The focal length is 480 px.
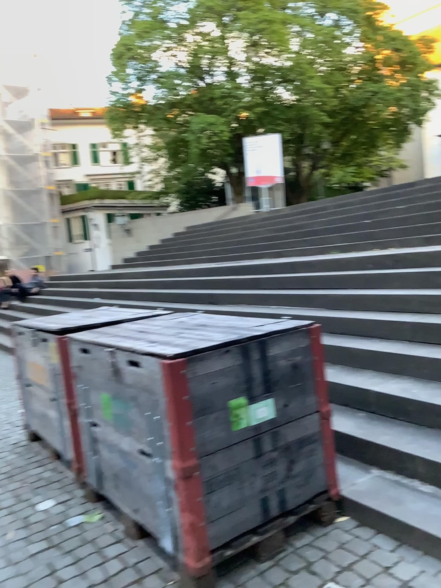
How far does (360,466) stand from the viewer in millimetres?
2590

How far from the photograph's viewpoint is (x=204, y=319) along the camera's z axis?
106 inches

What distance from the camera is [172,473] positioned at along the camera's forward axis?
1949 mm

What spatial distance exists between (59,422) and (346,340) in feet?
7.12

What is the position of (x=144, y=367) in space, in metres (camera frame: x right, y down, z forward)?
(-0.32, 0.34, 2.07)

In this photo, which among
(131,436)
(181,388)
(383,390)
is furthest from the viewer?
(383,390)

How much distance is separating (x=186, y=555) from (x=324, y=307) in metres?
2.77

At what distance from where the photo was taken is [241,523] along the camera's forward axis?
1995mm

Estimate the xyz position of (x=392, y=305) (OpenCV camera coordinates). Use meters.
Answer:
(1.41, 0.15, 3.93)

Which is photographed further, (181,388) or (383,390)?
(383,390)

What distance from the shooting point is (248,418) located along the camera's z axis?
2.01 m

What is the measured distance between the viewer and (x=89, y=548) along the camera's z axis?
2303 mm

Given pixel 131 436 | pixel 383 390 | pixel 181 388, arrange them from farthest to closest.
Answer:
pixel 383 390 > pixel 131 436 > pixel 181 388

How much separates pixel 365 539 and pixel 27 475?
2218 mm

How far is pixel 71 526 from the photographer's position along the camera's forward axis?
2523 millimetres

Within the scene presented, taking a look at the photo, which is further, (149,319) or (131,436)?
(149,319)

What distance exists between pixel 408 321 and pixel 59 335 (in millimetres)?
2451

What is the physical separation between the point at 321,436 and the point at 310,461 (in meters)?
0.13

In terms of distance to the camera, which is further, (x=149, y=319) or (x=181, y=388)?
(x=149, y=319)

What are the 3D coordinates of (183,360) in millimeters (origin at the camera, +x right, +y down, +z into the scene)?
(-138, 282, 1868)

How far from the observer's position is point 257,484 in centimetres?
204

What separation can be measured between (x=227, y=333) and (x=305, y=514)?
0.91 meters

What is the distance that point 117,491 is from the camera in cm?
253
